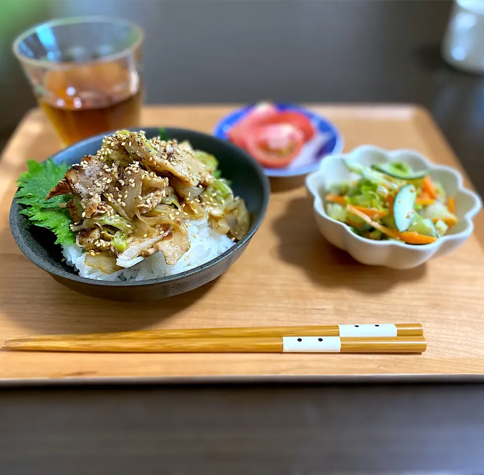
**quick q: the wooden chopstick at pixel column 230, row 345 farther from cam than the glass tumbler?**
No.

**Farther one, the tomato slice at pixel column 274, row 143 or the black ceramic bowl at pixel column 159, row 287?**
The tomato slice.

**Tell me which of the small round plate at pixel column 309, row 151 and the scalloped edge bowl at pixel column 390, row 248 sits nearer to the lens.**
The scalloped edge bowl.

**how much farther is the point at column 290, row 74 compared to the point at column 79, row 365**
0.319 m.

**Depth ordering question: the point at column 313, row 143 in front of the point at column 205, row 365 relative to the camera?**
No.

**Calculate the distance from the glass tumbler at pixel column 84, row 73 to the tomato slice at pixel column 274, row 143.**
0.154 m.

**What's the straight distance from the scalloped edge bowl at pixel column 390, row 248 over to the wooden chopstick at pixel column 230, row 345?**
0.115 m.

